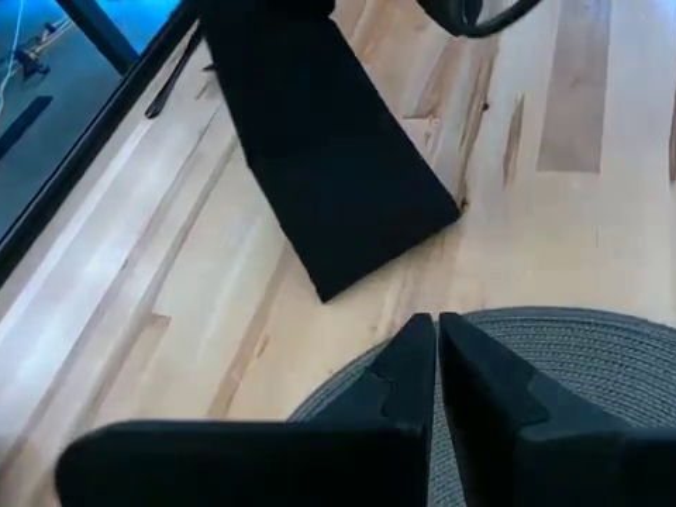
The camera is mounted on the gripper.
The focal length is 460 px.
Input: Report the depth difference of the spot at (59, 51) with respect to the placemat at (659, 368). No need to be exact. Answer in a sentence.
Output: The spot at (59, 51) is 276 centimetres farther back.
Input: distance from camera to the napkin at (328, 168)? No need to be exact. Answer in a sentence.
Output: It's about 39 centimetres away.
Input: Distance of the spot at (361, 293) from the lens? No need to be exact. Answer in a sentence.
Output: That's 34 centimetres.
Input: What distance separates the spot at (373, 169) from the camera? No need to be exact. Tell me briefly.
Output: 39 centimetres.
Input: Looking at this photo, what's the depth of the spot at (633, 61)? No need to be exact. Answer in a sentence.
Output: It's 36 centimetres away.
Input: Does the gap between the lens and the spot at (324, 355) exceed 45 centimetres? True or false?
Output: false
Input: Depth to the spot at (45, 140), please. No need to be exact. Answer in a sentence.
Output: The spot at (45, 140) sits about 244 centimetres away.
